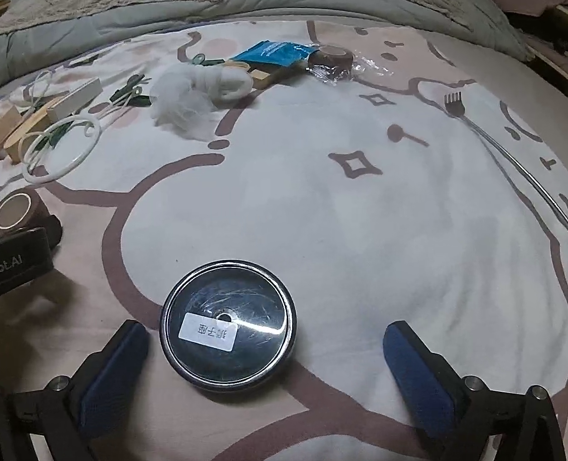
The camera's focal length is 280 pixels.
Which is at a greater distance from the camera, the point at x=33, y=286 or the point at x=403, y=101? The point at x=403, y=101.
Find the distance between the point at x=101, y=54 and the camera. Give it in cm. 26.6 cm.
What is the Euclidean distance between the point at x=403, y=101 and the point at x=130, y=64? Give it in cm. 31.3 cm.
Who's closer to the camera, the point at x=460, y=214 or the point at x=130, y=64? The point at x=460, y=214.
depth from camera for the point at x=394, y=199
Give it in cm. 14.7 cm.
